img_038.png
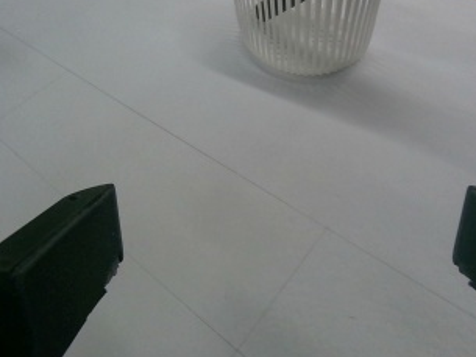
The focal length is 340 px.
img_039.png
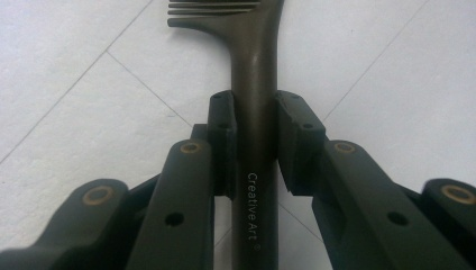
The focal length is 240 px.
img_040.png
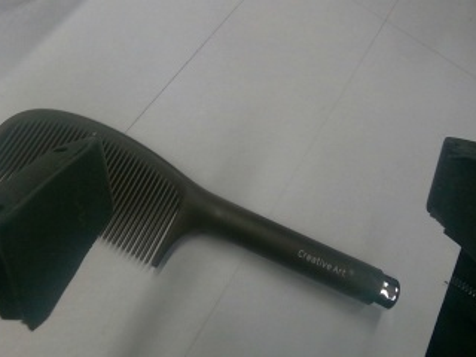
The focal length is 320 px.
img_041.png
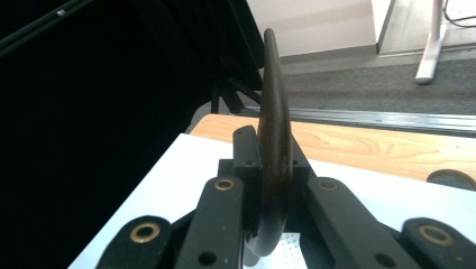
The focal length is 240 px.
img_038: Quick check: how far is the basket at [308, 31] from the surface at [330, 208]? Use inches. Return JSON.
{"value_in": 5.4}
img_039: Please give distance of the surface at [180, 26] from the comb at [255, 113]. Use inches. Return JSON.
{"value_in": 1.9}
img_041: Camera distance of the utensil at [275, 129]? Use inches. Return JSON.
{"value_in": 2.9}
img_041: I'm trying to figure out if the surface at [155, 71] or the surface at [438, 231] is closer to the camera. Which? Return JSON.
{"value": "surface at [438, 231]"}
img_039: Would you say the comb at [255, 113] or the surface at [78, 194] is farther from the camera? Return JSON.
{"value": "comb at [255, 113]"}
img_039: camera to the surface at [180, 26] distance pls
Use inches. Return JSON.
{"value_in": 4.0}
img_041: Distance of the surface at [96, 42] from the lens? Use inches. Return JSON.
{"value_in": 42.3}
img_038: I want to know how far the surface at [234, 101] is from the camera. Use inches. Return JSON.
{"value_in": 11.7}
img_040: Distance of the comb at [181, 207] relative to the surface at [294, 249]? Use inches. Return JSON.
{"value_in": 2.4}
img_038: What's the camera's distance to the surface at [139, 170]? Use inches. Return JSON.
{"value_in": 10.6}
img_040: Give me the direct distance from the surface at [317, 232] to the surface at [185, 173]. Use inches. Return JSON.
{"value_in": 3.2}
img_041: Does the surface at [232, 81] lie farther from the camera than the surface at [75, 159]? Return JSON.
{"value": true}
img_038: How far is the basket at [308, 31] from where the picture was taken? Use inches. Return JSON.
{"value_in": 10.1}
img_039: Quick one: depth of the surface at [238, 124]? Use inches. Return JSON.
{"value_in": 3.7}
